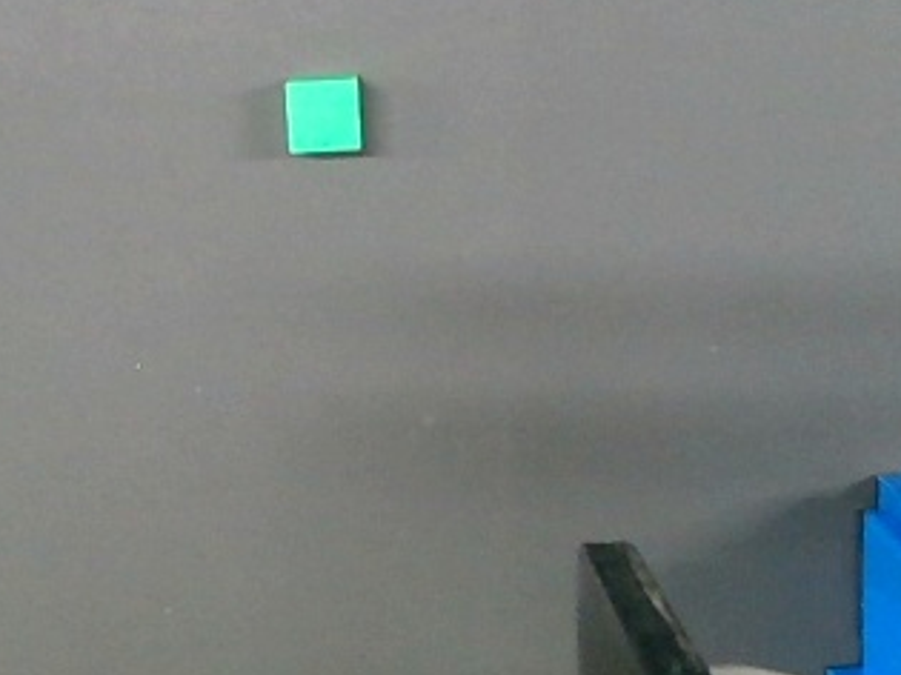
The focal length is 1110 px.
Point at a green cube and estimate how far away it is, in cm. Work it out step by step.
Location: (321, 115)
Endpoints: (284, 114), (364, 114)
Apparent size = 364 - 284 = 80 px
Actual size ~ 4.0 cm
Depth = focal length * actual size / apparent size = 1110 * 4.0 / 80 = 55.5 cm
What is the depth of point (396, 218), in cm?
58.1
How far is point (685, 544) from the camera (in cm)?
60.5
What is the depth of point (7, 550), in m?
0.61
